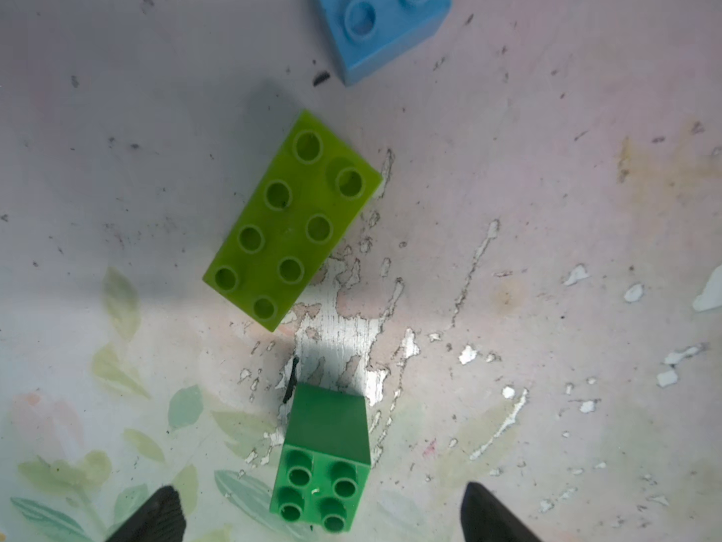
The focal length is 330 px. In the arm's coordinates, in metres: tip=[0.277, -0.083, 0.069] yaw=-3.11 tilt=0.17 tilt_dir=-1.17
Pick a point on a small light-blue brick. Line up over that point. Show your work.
Small light-blue brick: at (411, 10)
Where the gripper would land: (327, 376)
Offset right in the image ~ 0.024 m
Offset up in the image ~ 0.119 m
Image right, in the arm's axes = (cos(yaw), sin(yaw)) = (cos(-3.11), sin(-3.11)) = (-1.000, -0.032)
Image up, in the arm's axes = (-sin(yaw), cos(yaw)) = (0.032, -1.000)
Move = offset right * image right + offset up * image up = 0.024 * (-1.000, -0.032) + 0.119 * (0.032, -1.000) = (-0.020, -0.120) m
Target = tip + move = (0.277, -0.083) + (-0.020, -0.120) = (0.257, -0.203) m
Distance to move = sqrt((-0.020)**2 + (-0.120)**2) = 0.122 m
Lined up already (within 0.02 m)? 0.122 >= 0.02, so no
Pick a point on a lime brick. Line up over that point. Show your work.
Lime brick: at (318, 184)
Where the gripper would land: (327, 376)
Offset right in the image ~ -0.003 m
Offset up in the image ~ 0.077 m
Image right, in the arm's axes = (cos(yaw), sin(yaw)) = (cos(-3.11), sin(-3.11)) = (-1.000, -0.032)
Image up, in the arm's axes = (-sin(yaw), cos(yaw)) = (0.032, -1.000)
Move = offset right * image right + offset up * image up = -0.003 * (-1.000, -0.032) + 0.077 * (0.032, -1.000) = (0.005, -0.077) m
Target = tip + move = (0.277, -0.083) + (0.005, -0.077) = (0.282, -0.160) m
Distance to move = sqrt(0.005**2 + (-0.077)**2) = 0.077 m
Lined up already (within 0.02 m)? 0.077 >= 0.02, so no
